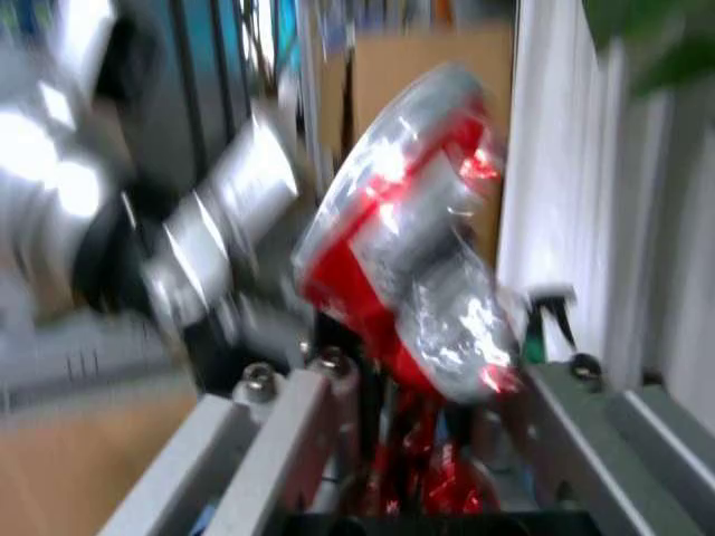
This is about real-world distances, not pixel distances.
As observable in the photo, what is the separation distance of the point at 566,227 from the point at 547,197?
2.04 inches

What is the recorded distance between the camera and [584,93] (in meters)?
0.573

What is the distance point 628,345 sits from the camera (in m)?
0.705

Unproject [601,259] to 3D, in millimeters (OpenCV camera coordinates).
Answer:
(422, -15, 610)

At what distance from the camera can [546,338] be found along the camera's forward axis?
0.626 meters

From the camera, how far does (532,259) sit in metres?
0.689

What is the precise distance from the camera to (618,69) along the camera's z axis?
53.2 centimetres

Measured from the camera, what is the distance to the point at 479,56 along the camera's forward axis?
74.2cm

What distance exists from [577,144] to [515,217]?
0.137m

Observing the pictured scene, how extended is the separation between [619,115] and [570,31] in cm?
12.7

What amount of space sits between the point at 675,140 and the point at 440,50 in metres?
0.418

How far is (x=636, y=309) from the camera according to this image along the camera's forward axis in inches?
27.20

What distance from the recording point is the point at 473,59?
2.441ft

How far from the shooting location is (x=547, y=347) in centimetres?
63.0

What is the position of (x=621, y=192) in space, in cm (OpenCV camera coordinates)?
(45.5, -10.1, 60.8)

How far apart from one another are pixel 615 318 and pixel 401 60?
0.560 m

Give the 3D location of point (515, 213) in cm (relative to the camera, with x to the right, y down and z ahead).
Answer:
(30.6, -8.2, 68.3)

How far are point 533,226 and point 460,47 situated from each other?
31.1 cm
